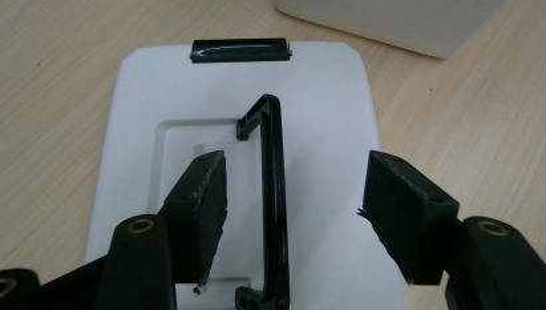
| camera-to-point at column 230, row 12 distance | 24.9 cm |
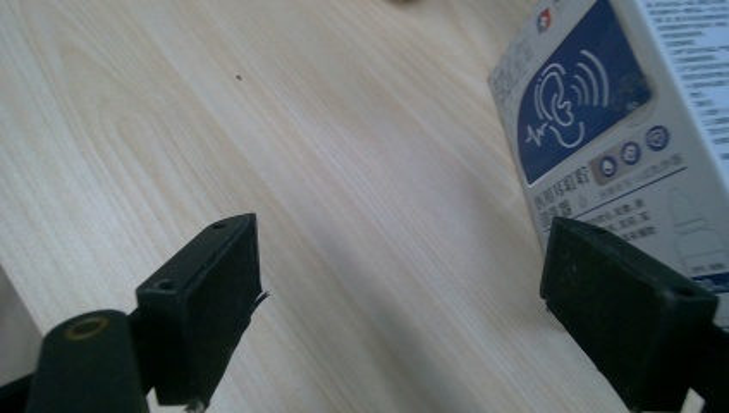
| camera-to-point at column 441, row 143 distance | 19.2 cm |
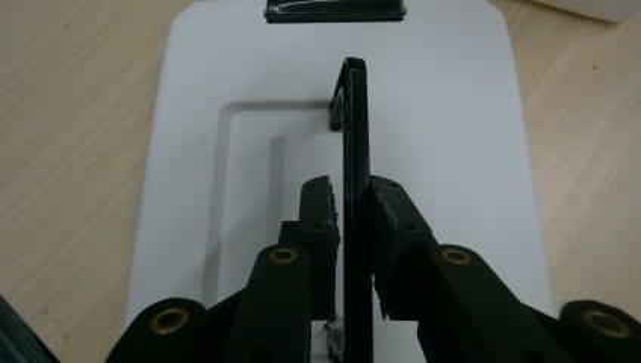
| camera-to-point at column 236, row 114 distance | 15.8 cm |
